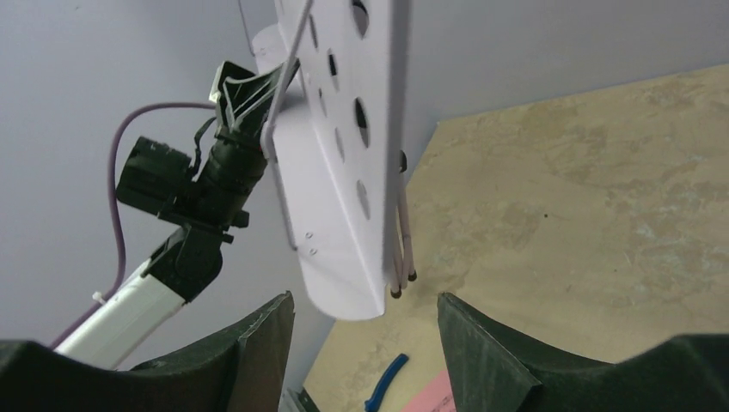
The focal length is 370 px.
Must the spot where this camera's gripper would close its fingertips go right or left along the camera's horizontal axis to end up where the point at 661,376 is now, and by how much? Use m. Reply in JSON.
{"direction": "right", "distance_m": 0.032}

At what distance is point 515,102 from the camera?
72.8 centimetres

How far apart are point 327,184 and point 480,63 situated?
54.9 cm

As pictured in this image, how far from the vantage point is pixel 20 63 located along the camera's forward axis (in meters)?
0.580

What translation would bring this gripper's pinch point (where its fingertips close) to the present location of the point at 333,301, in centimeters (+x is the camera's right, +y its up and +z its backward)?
(-1.8, -1.3, -5.5)

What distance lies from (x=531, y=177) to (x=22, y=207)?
32.35 inches

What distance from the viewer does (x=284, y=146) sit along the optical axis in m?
0.296

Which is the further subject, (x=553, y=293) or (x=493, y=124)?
(x=493, y=124)

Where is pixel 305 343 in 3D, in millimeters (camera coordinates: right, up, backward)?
(-147, -299, -834)

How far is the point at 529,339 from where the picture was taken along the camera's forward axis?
89mm

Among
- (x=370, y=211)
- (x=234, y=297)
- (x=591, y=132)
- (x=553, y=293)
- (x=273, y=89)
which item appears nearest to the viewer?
(x=370, y=211)

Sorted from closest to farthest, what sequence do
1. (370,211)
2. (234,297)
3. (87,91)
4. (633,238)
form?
1. (370,211)
2. (633,238)
3. (87,91)
4. (234,297)

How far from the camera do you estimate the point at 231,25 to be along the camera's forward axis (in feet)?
2.338

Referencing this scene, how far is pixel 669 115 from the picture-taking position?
479mm

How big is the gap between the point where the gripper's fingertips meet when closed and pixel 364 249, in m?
0.062

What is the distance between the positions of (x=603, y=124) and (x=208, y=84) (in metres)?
0.681

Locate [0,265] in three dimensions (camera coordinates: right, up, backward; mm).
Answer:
(-584, -87, -582)

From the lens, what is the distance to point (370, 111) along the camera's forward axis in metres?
0.129

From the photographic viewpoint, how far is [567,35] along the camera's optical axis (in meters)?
0.541

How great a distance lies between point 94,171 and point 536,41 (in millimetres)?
759

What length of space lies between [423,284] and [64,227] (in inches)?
24.45

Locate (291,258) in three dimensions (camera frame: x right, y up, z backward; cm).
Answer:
(-17.1, -10.4, -80.5)

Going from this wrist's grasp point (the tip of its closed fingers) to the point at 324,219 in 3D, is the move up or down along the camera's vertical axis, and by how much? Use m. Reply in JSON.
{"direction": "up", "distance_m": 0.030}

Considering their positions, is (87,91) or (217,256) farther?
(87,91)

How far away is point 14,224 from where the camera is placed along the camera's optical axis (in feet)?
1.927

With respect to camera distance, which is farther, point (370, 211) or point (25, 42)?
point (25, 42)

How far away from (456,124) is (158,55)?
623 millimetres
